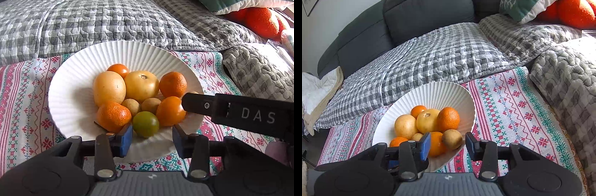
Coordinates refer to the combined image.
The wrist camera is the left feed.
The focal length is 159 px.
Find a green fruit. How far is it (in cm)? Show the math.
Position in the image: (145, 124)
Edge pixels: (140, 112), (150, 136)
Size in the image = sqrt((150 - 140)**2 + (136 - 112)**2) = 26 px
True size ~ 2.8 cm
Distance = focal length * true size / size in the image = 159 * 2.8 / 26 = 17.1 cm
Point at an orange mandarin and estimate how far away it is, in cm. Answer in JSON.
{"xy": [113, 115], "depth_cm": 15.9}
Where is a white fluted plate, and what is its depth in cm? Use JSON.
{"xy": [72, 99], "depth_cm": 18.9}
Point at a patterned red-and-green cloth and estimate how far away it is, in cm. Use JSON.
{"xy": [19, 99], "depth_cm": 18.6}
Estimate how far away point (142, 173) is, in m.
0.062
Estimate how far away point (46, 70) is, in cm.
23.4
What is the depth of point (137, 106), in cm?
19.7
